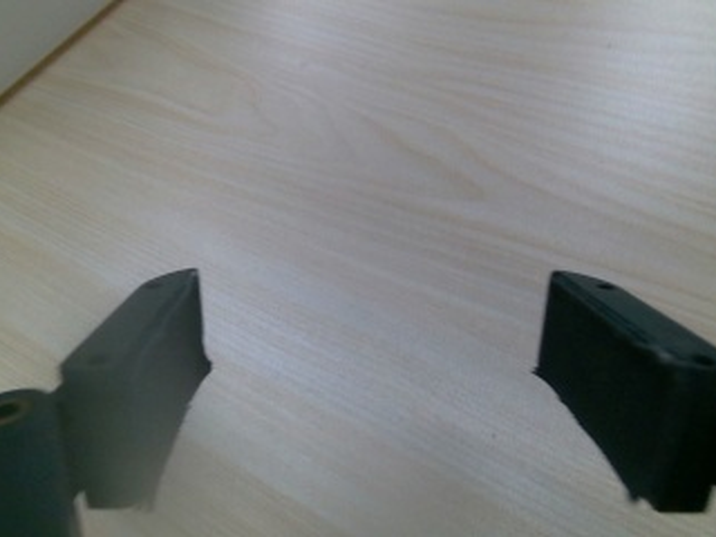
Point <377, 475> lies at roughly 14.9 centimetres from the camera.
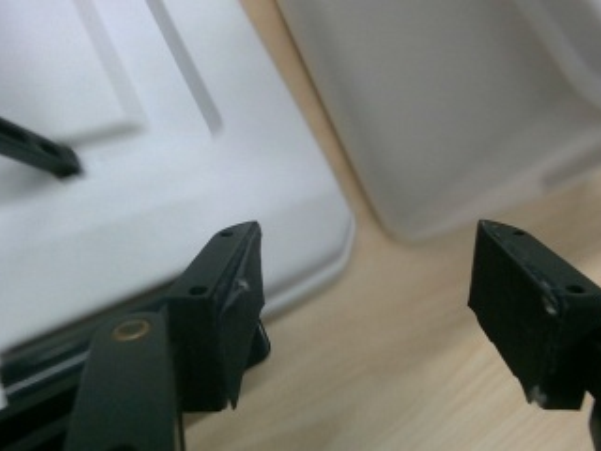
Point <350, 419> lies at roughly 15.0 centimetres from the camera.
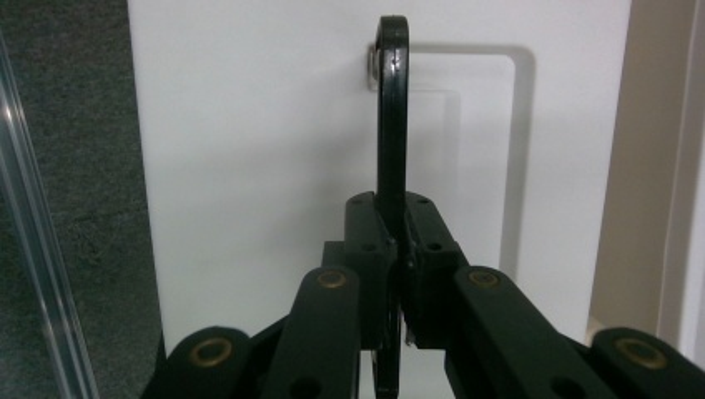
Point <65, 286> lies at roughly 91.4 centimetres from the camera.
